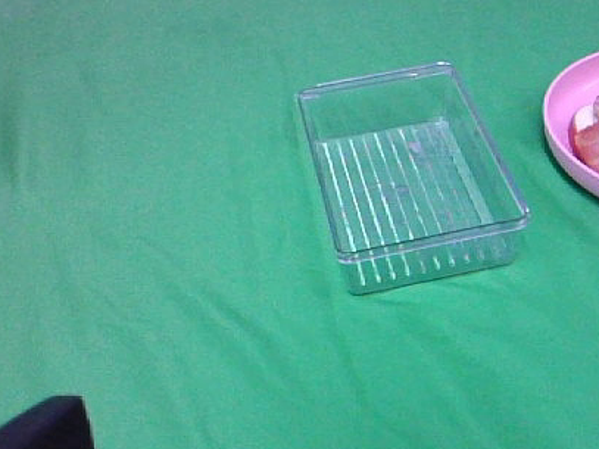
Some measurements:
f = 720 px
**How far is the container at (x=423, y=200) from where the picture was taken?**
22.1 inches

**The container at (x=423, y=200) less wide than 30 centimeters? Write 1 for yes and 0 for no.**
1

